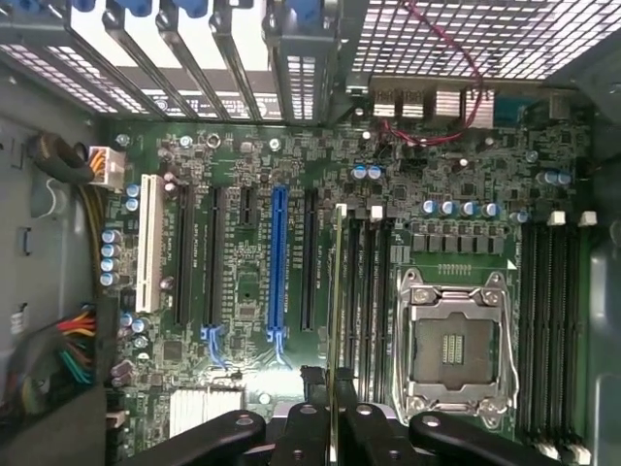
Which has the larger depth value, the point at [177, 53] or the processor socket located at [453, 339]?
The processor socket located at [453, 339].
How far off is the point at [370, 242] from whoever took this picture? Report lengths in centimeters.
24.8 cm.
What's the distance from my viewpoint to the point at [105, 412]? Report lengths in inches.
8.8 in.
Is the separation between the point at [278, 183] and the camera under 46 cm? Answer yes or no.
Yes.
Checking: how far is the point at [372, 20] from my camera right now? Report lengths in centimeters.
16.3 cm.
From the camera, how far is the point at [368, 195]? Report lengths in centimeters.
25.0 cm.
